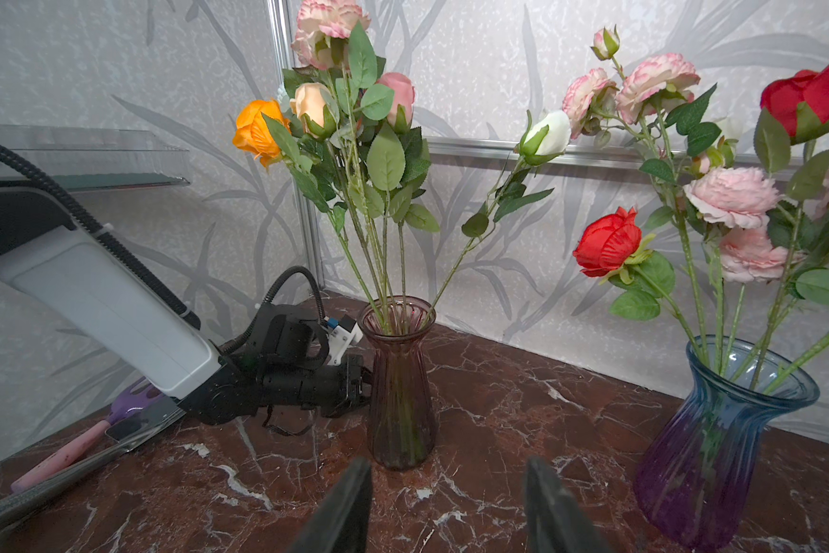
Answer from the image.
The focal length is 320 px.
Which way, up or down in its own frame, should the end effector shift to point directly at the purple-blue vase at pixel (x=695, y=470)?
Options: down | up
down
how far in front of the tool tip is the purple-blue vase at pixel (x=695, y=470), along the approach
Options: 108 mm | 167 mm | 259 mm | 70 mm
167 mm
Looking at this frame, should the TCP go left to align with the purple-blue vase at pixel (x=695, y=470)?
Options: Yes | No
No
